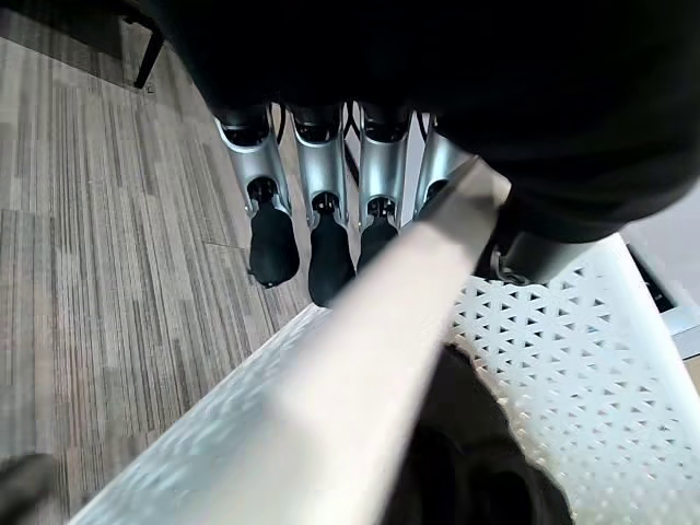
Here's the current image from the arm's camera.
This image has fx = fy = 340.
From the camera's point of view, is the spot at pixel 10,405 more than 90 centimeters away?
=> no
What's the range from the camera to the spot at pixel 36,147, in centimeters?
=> Maybe 72 centimeters.
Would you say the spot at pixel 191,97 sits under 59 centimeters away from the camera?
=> no
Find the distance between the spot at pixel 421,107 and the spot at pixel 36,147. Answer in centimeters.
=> Roughly 99 centimeters in a straight line.
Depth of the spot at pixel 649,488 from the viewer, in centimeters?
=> The camera is 20 centimeters from the spot at pixel 649,488.
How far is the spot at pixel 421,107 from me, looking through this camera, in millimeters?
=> Close to 62 millimeters.
